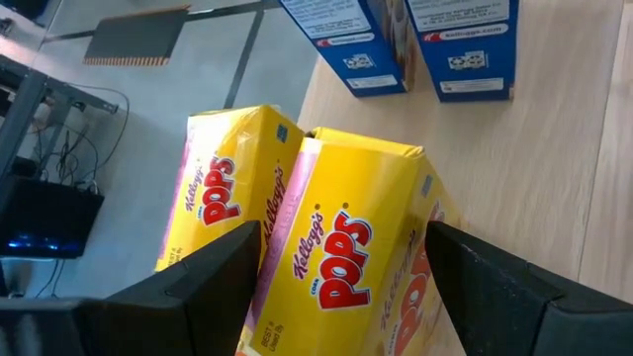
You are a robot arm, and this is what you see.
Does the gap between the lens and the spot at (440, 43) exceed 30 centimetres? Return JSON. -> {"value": false}
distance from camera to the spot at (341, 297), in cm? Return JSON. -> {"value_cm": 8}
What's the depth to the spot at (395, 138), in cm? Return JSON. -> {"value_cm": 22}
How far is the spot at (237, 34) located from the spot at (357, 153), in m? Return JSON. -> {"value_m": 2.27}
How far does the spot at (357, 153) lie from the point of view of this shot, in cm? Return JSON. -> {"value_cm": 8}
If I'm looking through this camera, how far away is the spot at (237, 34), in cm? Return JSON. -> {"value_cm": 208}
